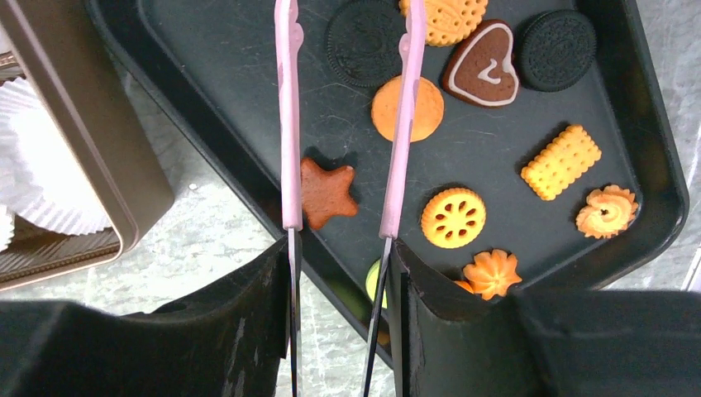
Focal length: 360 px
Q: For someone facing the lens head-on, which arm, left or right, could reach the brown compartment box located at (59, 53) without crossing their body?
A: right
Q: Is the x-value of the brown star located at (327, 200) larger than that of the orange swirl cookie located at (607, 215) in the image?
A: no
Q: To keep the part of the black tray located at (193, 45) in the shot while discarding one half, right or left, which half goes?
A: right
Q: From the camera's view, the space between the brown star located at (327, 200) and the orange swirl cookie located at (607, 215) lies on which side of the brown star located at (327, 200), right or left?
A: right
